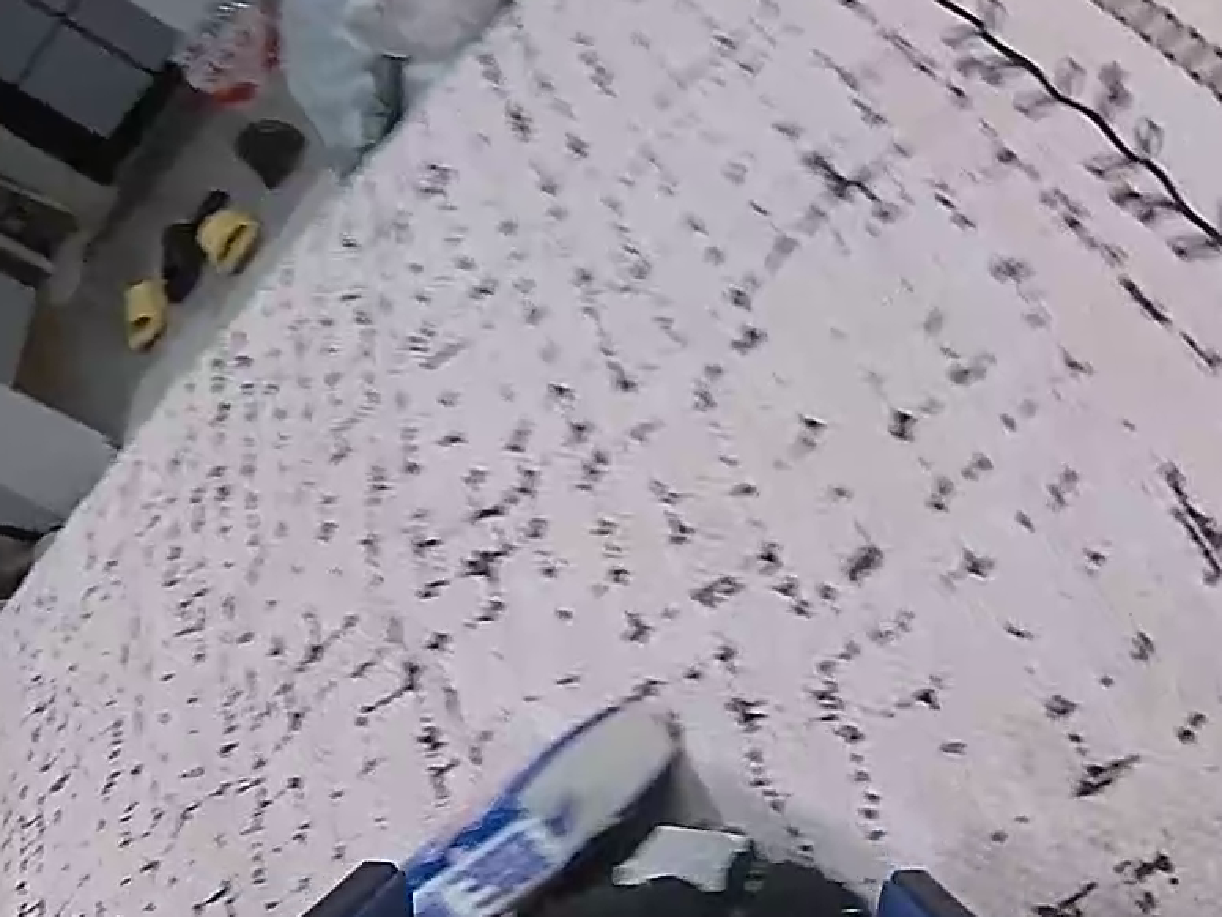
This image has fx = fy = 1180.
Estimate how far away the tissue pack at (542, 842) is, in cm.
23.8
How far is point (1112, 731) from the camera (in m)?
0.202
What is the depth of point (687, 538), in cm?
29.9
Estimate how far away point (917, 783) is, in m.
0.226
